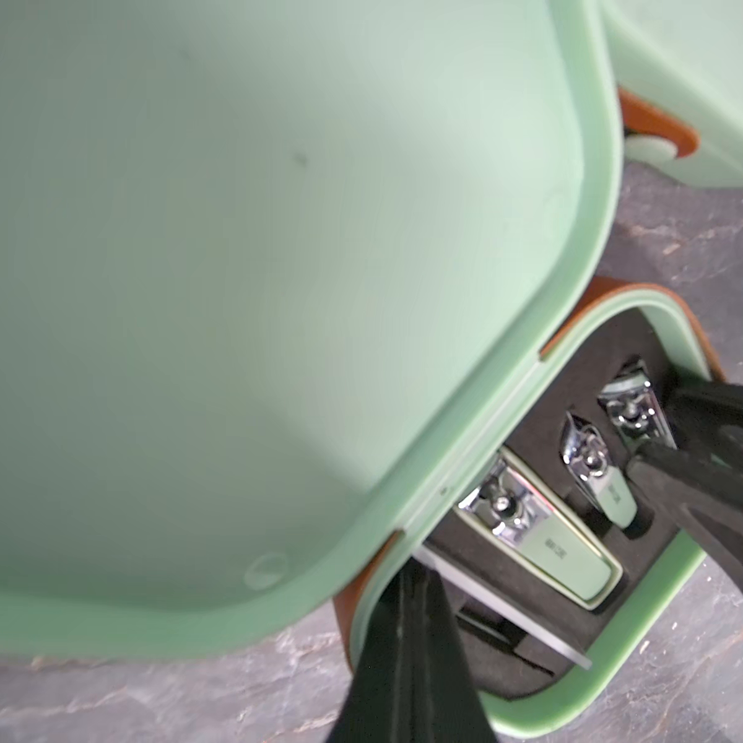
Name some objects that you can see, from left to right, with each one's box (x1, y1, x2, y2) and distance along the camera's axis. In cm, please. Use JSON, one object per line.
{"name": "metal nail file", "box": [413, 544, 592, 670], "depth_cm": 9.9}
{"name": "metal nail file", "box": [455, 448, 622, 608], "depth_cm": 9.9}
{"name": "metal nail file", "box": [560, 412, 638, 529], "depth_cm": 10.6}

